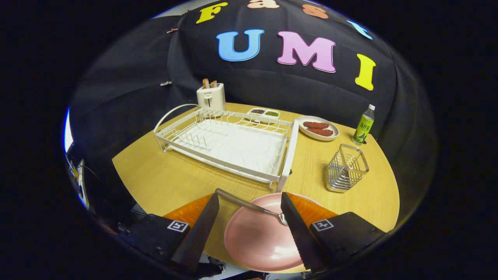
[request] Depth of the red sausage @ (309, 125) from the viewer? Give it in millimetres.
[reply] 518
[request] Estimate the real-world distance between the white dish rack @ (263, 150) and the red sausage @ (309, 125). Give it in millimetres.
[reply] 287
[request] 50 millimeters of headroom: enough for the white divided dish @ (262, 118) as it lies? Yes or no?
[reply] no
